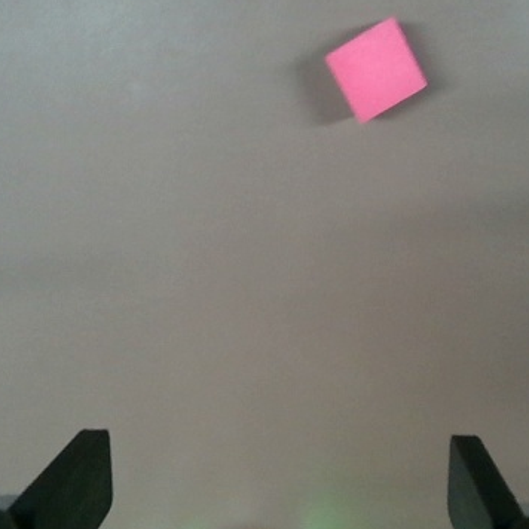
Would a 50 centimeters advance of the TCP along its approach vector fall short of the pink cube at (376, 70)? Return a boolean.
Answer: false
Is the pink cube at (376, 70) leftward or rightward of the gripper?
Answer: Right, I think.
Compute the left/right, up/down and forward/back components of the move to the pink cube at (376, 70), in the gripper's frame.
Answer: Move the gripper 5.6 centimeters right, 17.5 centimeters up and 29.7 centimeters forward.
